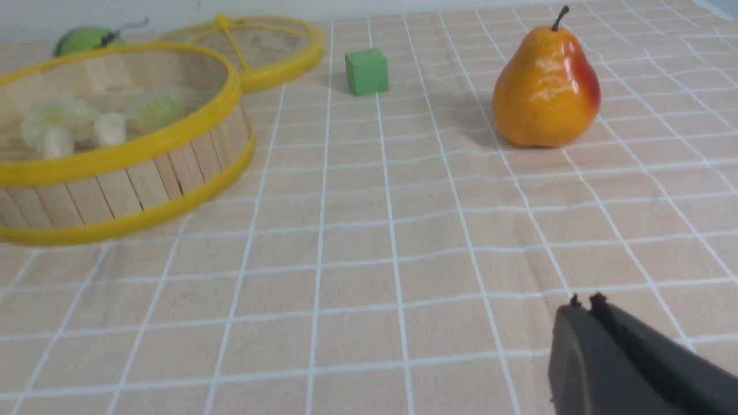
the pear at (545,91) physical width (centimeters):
8
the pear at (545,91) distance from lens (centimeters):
39
